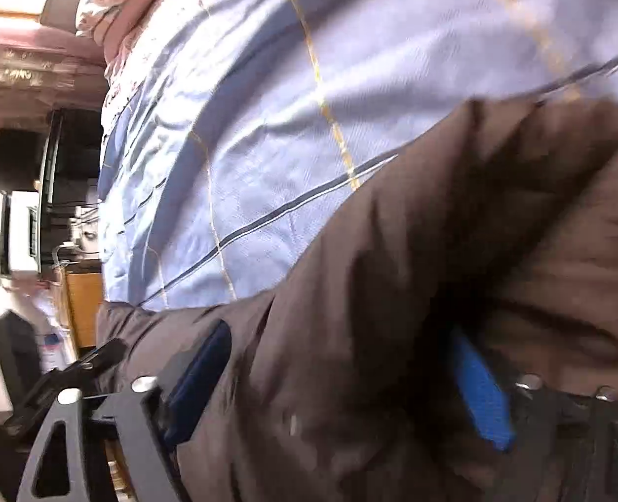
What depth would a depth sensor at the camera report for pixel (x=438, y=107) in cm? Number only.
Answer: 15.4
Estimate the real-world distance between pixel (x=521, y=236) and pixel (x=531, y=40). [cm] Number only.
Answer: 13.0
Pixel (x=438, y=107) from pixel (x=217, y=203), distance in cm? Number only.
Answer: 21.7
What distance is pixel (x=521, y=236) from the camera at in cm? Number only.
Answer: 9.5
